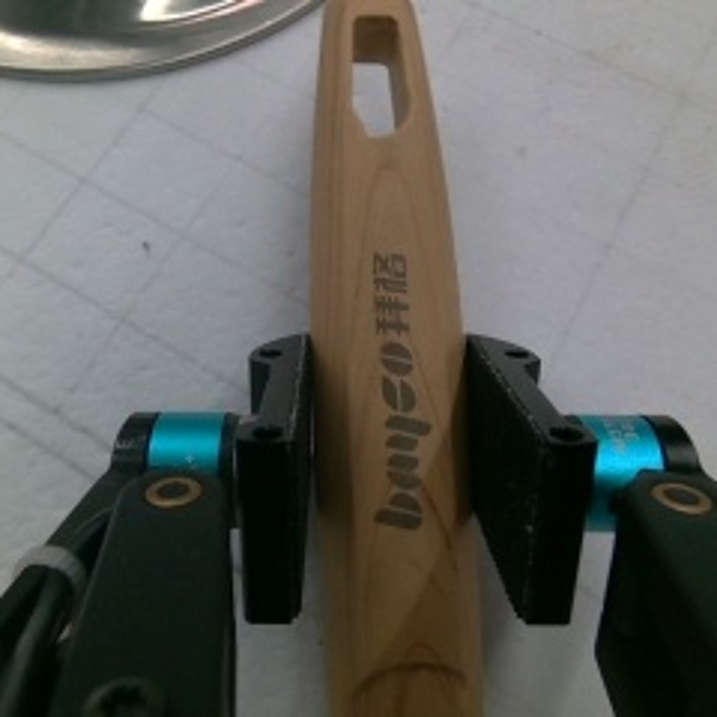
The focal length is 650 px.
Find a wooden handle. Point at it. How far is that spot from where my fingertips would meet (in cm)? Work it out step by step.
Where the fingertips would meet: at (381, 401), depth ≈ 11.4 cm
Wooden handle: at (389, 437), depth ≈ 8.3 cm
Ahead = object depth - fingertip depth = 8.3 - 11.4 = -3.1 cm
Right of the fingertips ≈ -0.1 cm
Down from the fingertips ≈ 0.3 cm
Distance = √(ahead² + right² + down²) = √((-3.1)² + (-0.1)² + 0.3²) = 3.1 cm
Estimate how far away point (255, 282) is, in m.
0.122
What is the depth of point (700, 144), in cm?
13.1
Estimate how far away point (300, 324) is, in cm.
12.0
